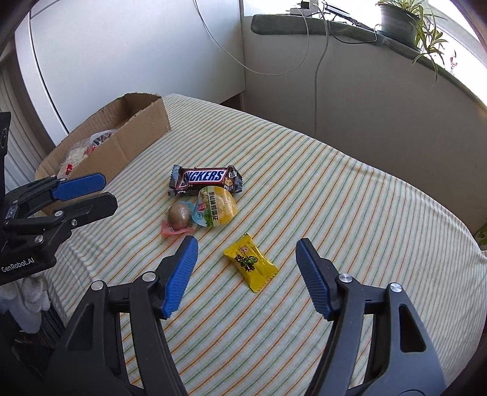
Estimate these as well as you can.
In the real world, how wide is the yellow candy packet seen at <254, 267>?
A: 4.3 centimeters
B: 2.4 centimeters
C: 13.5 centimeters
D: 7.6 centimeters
B: 2.4 centimeters
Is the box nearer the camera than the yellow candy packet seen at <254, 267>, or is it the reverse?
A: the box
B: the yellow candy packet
B: the yellow candy packet
